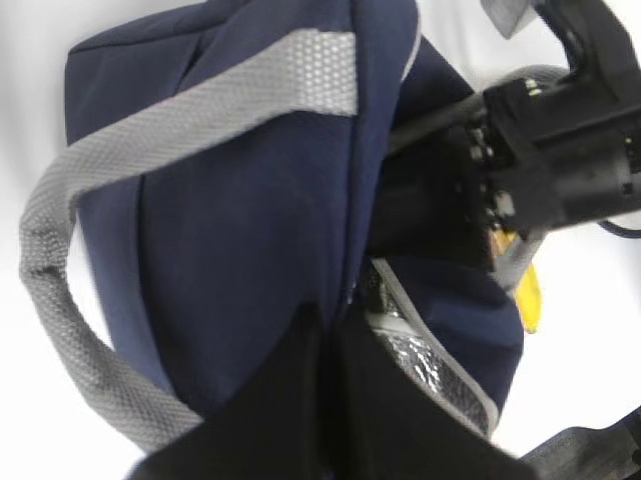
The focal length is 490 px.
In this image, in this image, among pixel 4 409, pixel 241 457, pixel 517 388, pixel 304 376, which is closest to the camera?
pixel 241 457

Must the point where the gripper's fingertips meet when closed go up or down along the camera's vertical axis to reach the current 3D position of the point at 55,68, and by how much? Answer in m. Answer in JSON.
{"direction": "up", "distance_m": 0.115}

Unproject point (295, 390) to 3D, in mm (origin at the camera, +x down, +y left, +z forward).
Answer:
(27, 4, 80)

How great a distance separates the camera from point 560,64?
416mm

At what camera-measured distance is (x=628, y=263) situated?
1.491ft

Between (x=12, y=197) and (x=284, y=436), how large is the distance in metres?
0.254

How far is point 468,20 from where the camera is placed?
14.87 inches

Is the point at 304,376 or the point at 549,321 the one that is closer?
the point at 304,376

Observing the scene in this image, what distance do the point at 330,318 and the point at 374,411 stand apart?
4.3cm

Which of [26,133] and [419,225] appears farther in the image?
[26,133]

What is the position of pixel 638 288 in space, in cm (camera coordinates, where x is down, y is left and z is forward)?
(6.0, -29.5, 46.1)

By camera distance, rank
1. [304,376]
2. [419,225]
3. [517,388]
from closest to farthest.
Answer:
1. [304,376]
2. [419,225]
3. [517,388]

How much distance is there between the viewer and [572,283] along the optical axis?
0.426m

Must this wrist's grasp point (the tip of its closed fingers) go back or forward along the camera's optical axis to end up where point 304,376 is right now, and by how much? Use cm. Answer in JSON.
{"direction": "back", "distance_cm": 3.6}

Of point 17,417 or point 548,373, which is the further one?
point 548,373

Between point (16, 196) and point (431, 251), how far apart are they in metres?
0.216

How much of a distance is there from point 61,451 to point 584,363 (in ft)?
1.328

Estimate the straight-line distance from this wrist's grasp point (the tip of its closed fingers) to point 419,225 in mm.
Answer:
86

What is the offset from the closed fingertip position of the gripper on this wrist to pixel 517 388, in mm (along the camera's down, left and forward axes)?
(102, -157, 282)

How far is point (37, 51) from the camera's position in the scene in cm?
26.4

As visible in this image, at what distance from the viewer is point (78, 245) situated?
0.898ft

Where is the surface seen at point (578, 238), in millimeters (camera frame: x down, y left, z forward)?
(13, -222, 428)

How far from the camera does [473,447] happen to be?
0.211 ft

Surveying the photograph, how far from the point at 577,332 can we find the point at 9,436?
42.1 centimetres

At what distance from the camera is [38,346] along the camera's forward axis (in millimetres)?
266

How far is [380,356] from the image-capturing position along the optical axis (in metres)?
0.093
